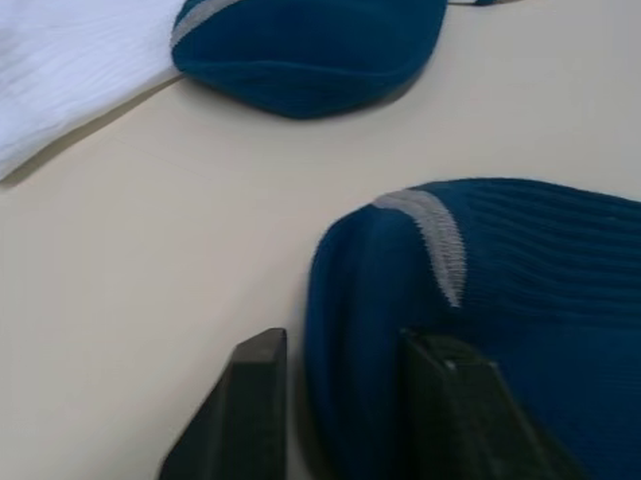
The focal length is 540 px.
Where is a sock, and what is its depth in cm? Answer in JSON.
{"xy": [302, 45], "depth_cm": 14.7}
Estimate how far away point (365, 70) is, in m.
0.148
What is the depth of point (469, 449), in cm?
6.2
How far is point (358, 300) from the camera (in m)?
0.097
